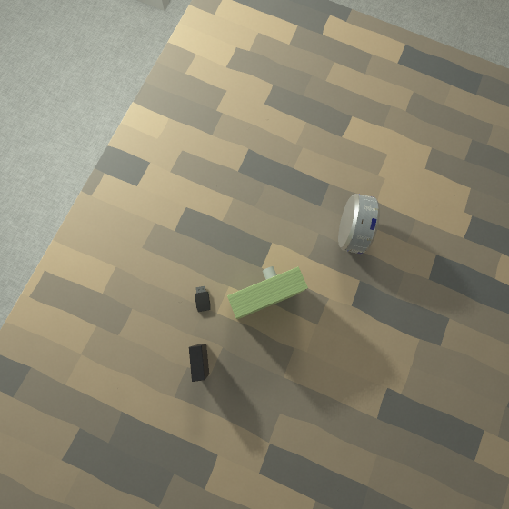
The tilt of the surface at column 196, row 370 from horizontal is 0 deg.
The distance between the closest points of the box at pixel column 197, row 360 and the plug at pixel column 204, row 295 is 0.047 meters.
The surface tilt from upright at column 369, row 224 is 72 deg.
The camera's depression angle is 78 deg.
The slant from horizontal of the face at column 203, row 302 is 0 deg.
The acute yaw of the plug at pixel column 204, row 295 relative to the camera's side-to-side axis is 79 deg.
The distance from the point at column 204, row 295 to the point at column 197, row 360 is 0.102 meters.
